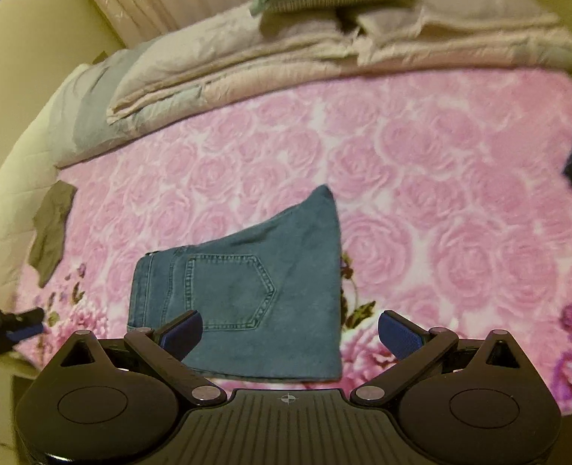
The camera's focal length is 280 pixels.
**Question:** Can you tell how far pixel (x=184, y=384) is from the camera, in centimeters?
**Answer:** 5.9 cm

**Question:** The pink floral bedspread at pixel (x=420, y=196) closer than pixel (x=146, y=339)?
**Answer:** nope

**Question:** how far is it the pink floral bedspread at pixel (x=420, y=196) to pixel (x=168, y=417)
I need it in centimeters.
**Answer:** 42.8 cm

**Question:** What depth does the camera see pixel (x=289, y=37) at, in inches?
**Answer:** 21.3 in

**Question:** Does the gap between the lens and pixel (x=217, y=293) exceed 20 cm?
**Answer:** yep

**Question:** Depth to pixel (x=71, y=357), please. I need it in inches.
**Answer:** 2.4 in

